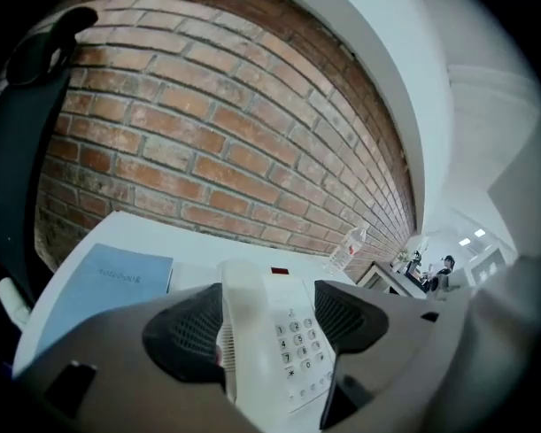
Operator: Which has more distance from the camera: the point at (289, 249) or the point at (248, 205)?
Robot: the point at (289, 249)
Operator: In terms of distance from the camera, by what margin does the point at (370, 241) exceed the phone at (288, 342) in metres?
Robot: 0.686m
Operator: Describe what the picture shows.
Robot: A gripper with black fingertips is at a white telephone on a white desk beside a blue notebook, with a brick wall behind and a person in the background.
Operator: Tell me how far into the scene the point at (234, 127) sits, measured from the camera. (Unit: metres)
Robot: 0.266m
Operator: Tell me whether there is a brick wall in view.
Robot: Yes, there is.
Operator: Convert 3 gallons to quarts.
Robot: 3 gallons is 12 quarts.
